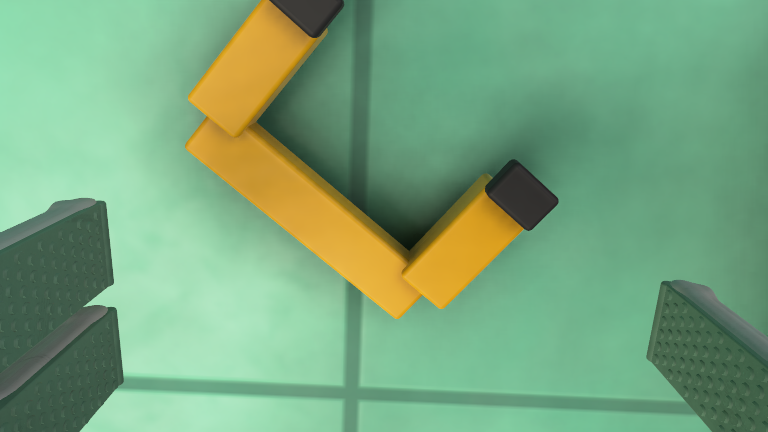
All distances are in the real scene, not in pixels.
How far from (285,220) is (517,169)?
86mm

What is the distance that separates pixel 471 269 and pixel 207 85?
11.5cm

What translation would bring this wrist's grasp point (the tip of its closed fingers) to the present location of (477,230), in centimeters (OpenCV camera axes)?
(3.4, -2.3, 3.4)

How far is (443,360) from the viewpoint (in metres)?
0.25

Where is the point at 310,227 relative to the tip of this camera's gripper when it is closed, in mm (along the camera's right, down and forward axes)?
(-28, -24, 39)

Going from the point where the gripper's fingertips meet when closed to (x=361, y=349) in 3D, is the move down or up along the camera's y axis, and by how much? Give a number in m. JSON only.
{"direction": "down", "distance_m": 0.031}

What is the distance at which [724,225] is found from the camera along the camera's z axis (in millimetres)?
233

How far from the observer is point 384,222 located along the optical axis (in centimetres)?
23.5

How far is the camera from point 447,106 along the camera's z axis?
0.22m

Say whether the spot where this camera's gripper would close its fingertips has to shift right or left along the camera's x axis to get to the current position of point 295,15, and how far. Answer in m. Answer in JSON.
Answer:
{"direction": "left", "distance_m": 0.029}

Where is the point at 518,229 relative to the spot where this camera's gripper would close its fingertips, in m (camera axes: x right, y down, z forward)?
(0.049, -0.023, 0.034)

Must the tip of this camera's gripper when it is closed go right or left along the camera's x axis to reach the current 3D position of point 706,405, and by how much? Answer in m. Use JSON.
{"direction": "right", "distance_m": 0.083}

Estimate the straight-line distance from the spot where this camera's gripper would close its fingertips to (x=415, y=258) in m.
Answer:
0.04

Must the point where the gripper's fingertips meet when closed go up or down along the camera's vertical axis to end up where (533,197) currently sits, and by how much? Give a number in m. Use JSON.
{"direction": "up", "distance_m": 0.034}

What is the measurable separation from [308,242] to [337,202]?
0.063 feet

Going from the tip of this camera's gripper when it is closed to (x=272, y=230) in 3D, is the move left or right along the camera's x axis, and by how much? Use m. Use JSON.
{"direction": "left", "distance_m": 0.047}

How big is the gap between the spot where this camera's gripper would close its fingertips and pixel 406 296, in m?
0.05

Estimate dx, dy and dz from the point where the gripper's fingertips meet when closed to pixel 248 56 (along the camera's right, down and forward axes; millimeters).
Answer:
(-46, -82, 18)

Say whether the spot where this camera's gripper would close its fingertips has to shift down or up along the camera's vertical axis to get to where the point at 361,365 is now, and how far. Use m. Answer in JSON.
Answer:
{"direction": "down", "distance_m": 0.039}

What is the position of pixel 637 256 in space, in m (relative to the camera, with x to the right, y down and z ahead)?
(0.106, 0.017, 0.238)
